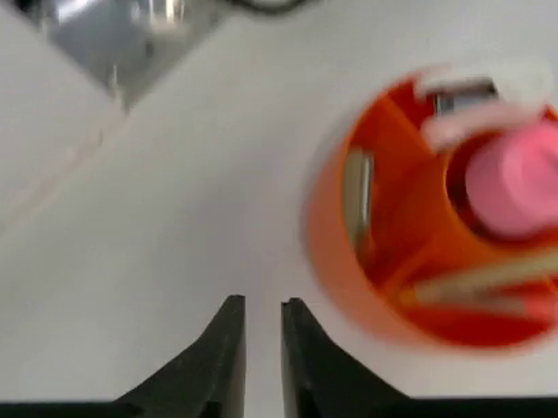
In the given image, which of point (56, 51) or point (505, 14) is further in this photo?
point (505, 14)

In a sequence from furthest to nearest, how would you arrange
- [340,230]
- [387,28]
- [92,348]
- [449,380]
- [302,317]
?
[387,28] → [449,380] → [92,348] → [340,230] → [302,317]

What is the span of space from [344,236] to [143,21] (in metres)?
0.21

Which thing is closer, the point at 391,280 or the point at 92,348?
the point at 391,280

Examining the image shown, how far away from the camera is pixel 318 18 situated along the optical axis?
0.39 m

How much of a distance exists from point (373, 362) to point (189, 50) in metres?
0.24

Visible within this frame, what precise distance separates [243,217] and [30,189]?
0.13 meters

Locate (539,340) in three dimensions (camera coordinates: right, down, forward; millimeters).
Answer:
(125, 63, 256)

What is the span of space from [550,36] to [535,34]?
0.01 m

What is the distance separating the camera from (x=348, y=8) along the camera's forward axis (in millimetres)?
396

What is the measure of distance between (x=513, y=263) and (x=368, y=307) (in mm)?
73

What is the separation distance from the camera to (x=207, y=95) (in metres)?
0.36

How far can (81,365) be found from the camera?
0.30 metres

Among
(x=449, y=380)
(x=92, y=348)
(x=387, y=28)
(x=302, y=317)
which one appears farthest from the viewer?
(x=387, y=28)

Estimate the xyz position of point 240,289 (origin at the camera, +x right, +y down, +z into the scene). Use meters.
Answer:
(-0.024, 0.050, 0.331)

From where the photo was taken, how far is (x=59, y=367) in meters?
0.30

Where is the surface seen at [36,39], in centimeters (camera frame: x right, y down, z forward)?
(-15.5, -10.8, 34.4)

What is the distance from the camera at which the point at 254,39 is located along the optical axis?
376mm

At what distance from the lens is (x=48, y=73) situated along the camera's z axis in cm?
34.0

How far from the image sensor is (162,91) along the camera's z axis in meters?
0.35

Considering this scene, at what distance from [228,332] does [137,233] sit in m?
0.23

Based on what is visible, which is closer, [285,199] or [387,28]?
[285,199]

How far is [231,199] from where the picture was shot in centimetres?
34.4
